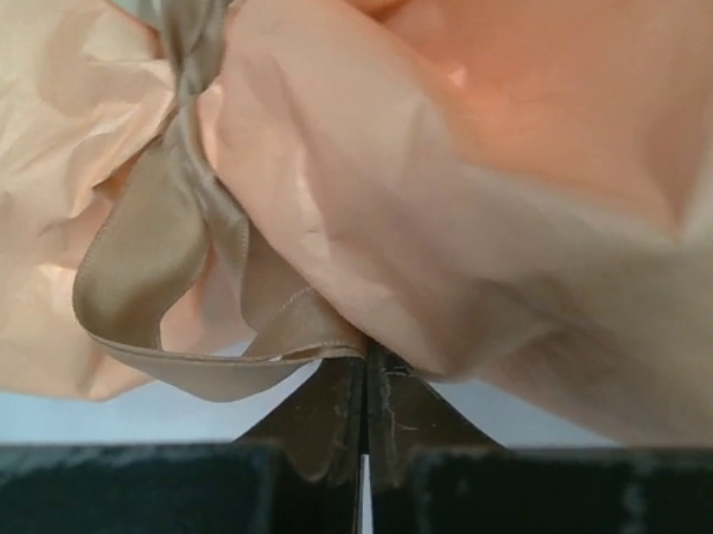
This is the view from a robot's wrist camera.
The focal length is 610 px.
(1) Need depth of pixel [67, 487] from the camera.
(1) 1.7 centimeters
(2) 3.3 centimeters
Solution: 2
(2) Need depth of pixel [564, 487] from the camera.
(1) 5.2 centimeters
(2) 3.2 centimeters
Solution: 2
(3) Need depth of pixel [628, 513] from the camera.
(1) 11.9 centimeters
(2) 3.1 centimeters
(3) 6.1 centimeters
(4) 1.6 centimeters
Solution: 2
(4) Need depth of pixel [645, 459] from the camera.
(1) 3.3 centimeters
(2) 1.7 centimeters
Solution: 1
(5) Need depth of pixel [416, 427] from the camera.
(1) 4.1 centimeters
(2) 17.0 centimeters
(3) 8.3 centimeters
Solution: 3
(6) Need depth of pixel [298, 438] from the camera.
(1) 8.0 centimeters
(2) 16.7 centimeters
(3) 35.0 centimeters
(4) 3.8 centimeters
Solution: 1
